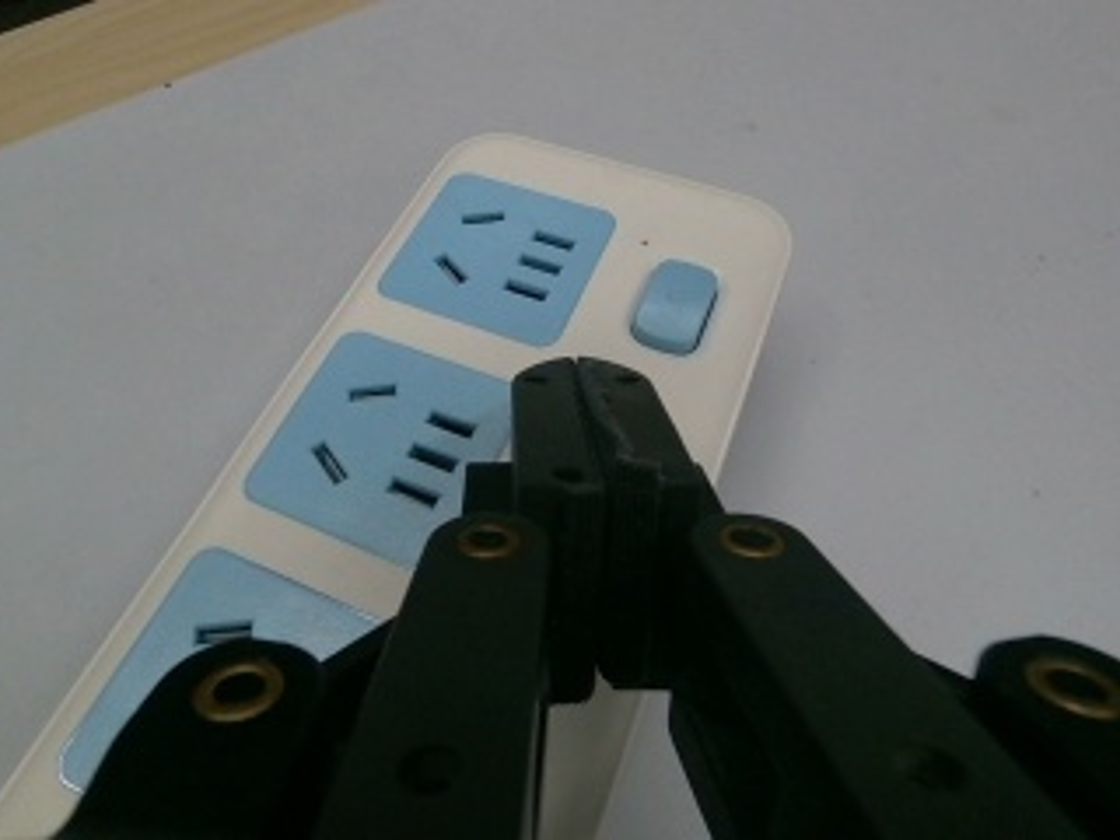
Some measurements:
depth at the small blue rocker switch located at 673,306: 5.0 in
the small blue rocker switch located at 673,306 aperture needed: 0.4 in
